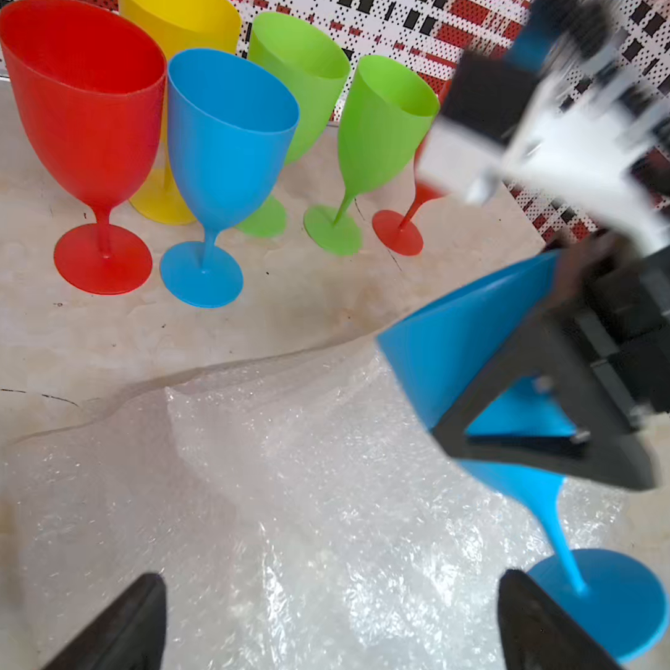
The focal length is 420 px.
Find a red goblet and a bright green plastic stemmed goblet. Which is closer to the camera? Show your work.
Red goblet: at (86, 66), depth ≈ 26.5 cm
Bright green plastic stemmed goblet: at (391, 107), depth ≈ 34.7 cm
Comparison: 26.5 < 34.7
Answer: red goblet
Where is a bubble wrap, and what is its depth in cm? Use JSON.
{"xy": [374, 573], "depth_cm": 30.5}
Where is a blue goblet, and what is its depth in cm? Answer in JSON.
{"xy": [230, 107], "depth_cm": 30.8}
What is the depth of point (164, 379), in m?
0.329
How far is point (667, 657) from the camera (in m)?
0.384
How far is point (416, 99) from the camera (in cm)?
39.9
